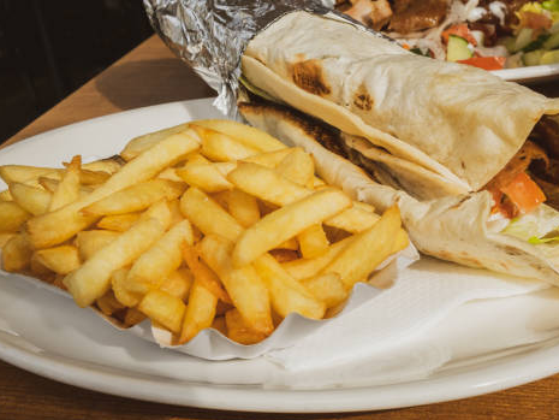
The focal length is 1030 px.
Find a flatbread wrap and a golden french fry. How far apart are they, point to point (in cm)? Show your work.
Flatbread wrap: pixel (459, 153), depth ≈ 46.9 cm
Golden french fry: pixel (113, 184), depth ≈ 43.9 cm
Gap in the image plane ≈ 15.1 cm
Depth gap = 46.9 − 43.9 = 3.0 cm
Straight-line distance = √(gap in the image plane² + depth gap²) = √(15.1² + 3.0²) = 15.4 cm
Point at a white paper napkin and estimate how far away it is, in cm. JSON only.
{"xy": [436, 294], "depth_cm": 43.3}
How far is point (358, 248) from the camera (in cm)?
40.9
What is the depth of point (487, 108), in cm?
45.3
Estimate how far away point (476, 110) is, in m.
0.457
